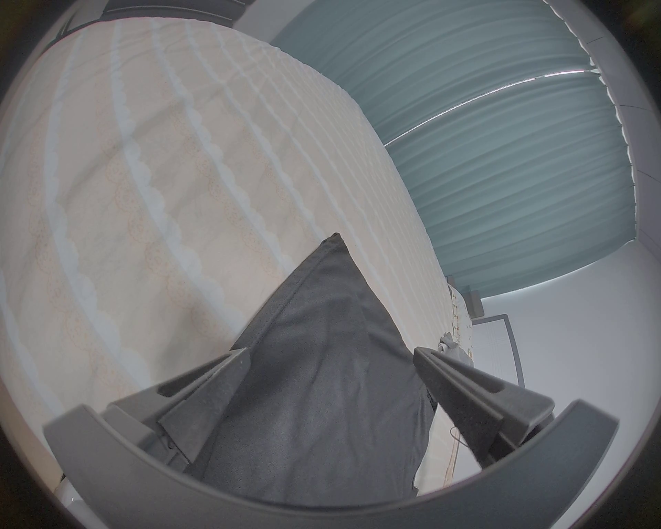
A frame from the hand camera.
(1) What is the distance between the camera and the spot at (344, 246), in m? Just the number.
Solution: 0.254
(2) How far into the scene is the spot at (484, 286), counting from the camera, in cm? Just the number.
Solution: 144.2
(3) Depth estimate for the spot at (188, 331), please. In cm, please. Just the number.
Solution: 10.0
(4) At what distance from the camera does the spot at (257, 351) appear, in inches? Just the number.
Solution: 5.1
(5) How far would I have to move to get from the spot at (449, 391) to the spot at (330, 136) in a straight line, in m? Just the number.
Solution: 0.479
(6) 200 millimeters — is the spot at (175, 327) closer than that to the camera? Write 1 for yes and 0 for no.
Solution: 1
